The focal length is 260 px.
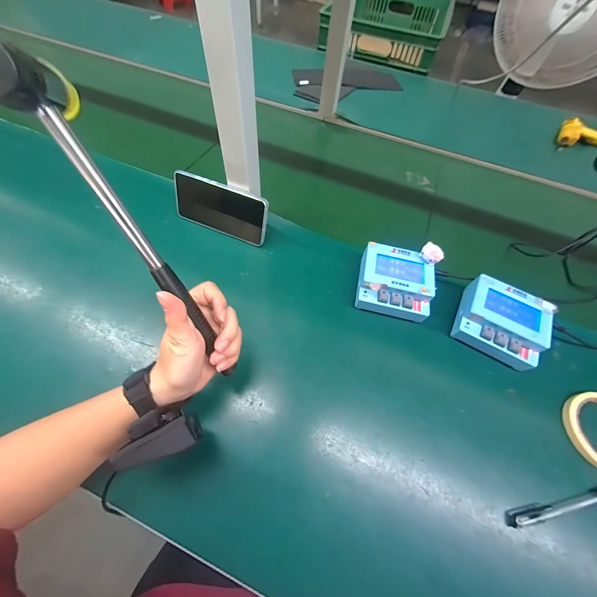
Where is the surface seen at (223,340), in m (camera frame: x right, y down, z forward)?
(-0.072, 0.041, 0.251)

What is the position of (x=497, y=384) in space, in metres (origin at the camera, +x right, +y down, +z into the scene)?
(0.269, 0.117, 0.352)

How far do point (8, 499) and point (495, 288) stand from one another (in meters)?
0.58

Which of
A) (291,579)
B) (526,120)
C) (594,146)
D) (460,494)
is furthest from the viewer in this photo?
(526,120)

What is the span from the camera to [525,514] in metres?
0.28

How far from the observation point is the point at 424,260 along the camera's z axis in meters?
0.39

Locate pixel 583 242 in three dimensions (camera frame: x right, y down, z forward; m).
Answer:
(0.508, -0.100, 0.465)

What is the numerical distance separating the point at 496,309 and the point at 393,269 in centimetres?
14.9

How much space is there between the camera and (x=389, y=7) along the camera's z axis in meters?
1.31

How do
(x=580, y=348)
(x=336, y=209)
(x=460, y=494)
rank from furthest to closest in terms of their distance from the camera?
(x=336, y=209)
(x=580, y=348)
(x=460, y=494)

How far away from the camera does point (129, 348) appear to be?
0.34 metres

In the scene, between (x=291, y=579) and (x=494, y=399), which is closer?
(x=291, y=579)

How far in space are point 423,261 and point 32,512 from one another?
1.701 feet

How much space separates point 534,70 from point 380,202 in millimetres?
907

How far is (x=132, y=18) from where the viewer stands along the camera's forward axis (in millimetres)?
1226

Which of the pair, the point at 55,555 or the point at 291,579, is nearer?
the point at 291,579

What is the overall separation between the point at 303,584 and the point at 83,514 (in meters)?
0.97

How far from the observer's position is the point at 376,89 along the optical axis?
2.640 ft

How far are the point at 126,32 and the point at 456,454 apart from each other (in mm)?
2019

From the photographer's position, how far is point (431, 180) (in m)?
0.58

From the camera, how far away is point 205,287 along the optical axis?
254 mm

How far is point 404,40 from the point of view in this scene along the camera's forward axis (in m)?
0.93

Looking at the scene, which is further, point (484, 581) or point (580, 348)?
point (580, 348)
